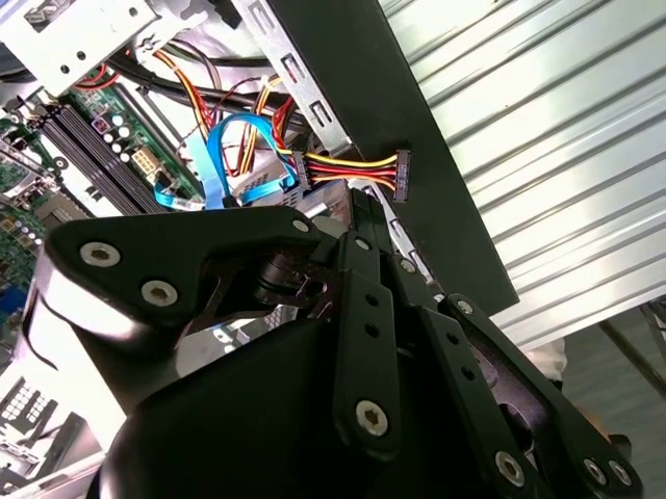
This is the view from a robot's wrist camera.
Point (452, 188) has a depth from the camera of 8 inches.
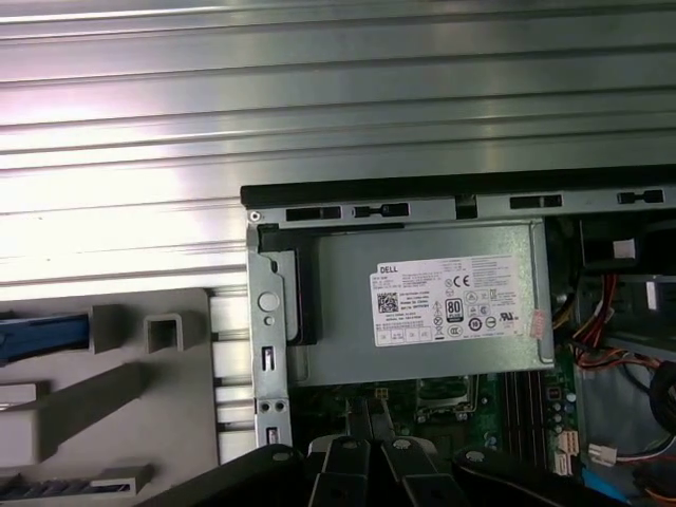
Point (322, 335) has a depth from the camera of 8 inches.
